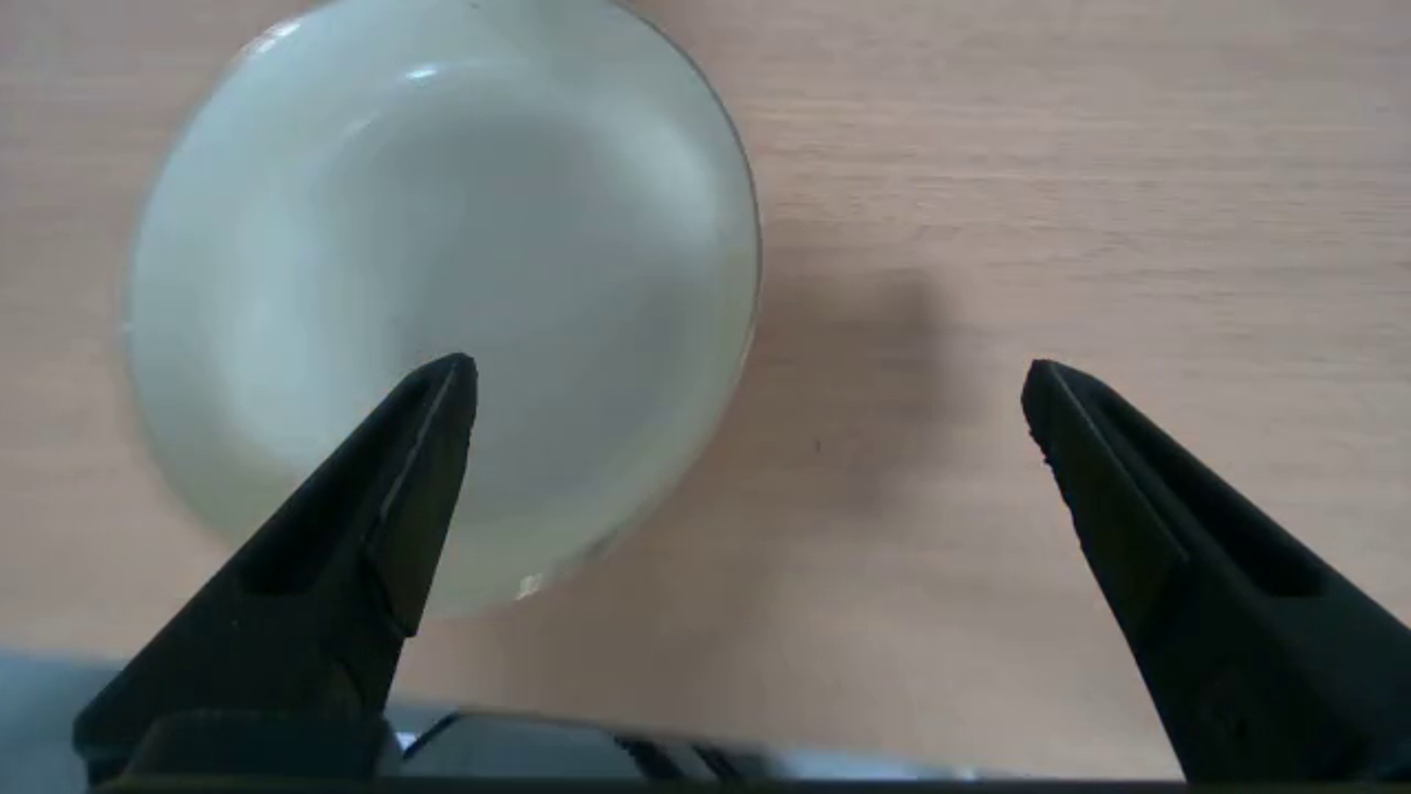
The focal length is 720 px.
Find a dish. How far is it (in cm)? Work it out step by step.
Location: (442, 287)
Edges: (124, 308), (755, 308)
Size in pixels = 755 − 124 = 631 px
True size ≈ 15.2 cm
Depth = focal length × true size / size in pixels = 720 × 15.2 / 631 = 17.3 cm
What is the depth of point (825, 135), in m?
0.184
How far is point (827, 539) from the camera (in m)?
0.171
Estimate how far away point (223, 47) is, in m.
0.216
